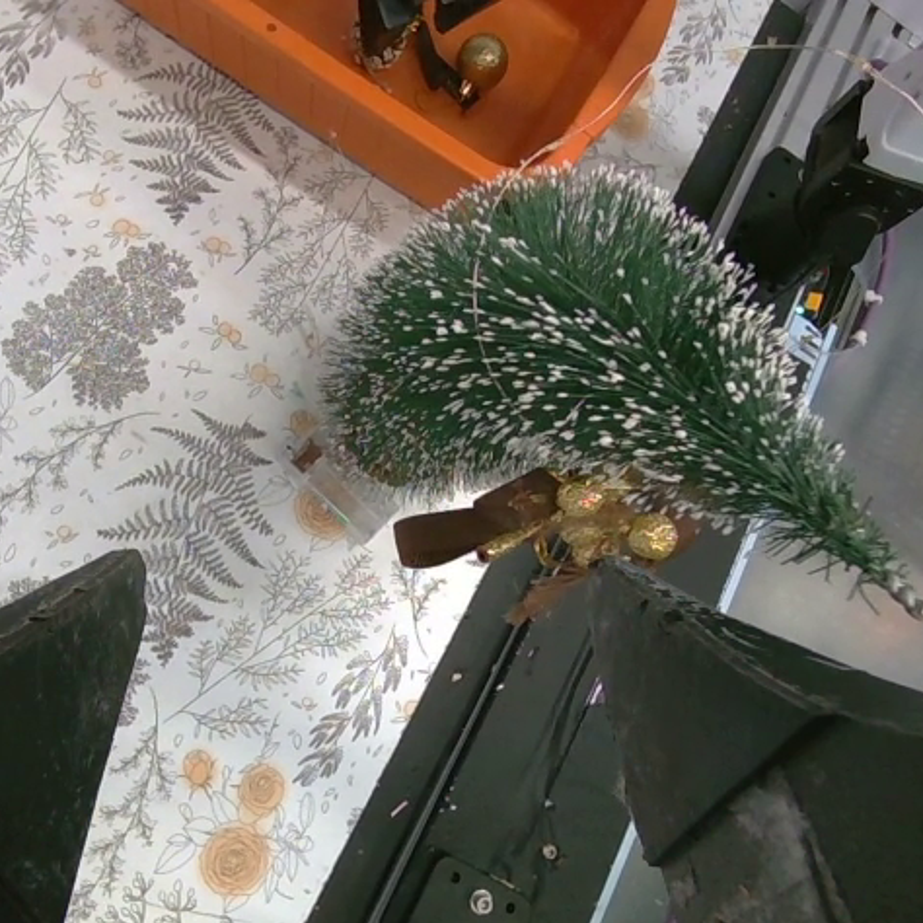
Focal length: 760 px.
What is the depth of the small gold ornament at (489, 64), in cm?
54.3
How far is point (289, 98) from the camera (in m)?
0.506
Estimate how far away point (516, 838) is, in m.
0.475
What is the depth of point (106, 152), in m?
0.506
